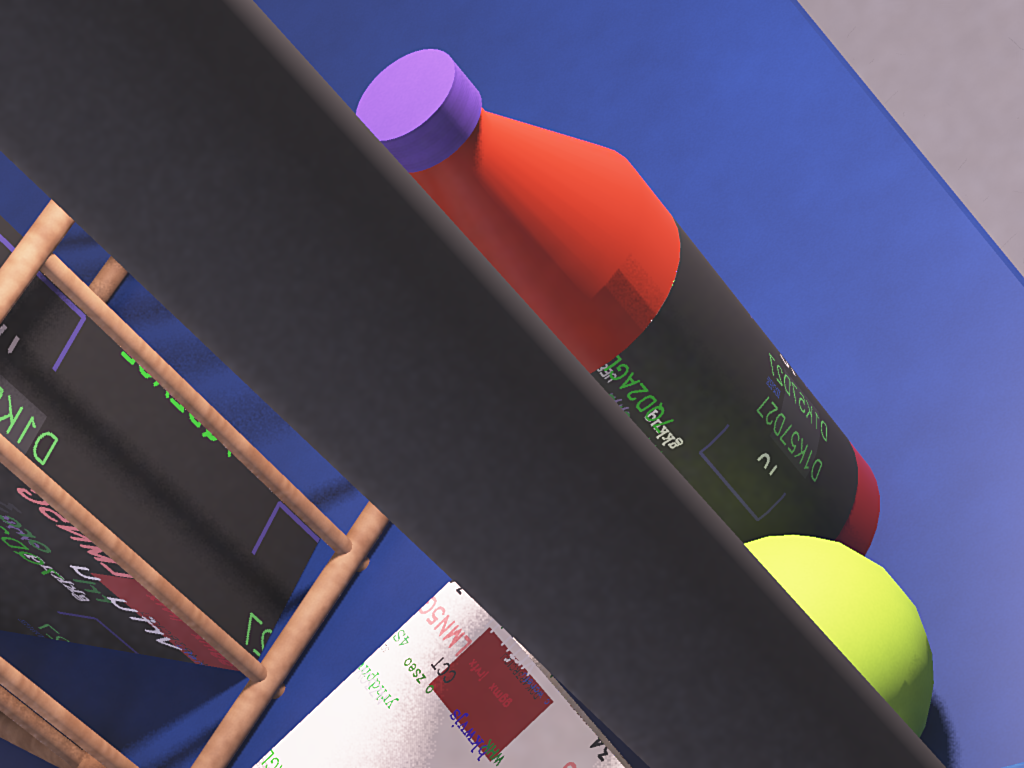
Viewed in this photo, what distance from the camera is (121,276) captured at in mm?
1100

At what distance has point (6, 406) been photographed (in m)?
0.846

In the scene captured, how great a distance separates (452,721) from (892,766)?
326 mm

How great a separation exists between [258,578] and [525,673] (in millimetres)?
143

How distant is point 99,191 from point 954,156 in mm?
1974

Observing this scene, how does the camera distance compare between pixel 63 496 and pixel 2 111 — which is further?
pixel 63 496

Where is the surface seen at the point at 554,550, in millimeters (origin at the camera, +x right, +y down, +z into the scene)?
(7, 26, 441)

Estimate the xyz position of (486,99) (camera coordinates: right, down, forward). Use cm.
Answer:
(-1.0, -10.7, 104.9)

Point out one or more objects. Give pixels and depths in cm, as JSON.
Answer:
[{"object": "bottle", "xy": [630, 305], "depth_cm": 73.1}]

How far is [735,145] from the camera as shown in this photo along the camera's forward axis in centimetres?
95.7

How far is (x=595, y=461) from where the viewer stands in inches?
17.29

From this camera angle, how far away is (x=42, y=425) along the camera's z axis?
85.7 centimetres

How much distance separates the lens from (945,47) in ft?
7.821

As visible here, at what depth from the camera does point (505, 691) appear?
819 mm

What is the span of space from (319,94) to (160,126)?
0.099 feet

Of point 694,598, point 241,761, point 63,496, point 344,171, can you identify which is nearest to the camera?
point 344,171

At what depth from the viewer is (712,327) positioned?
755 mm

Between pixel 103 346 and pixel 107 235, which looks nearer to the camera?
pixel 107 235
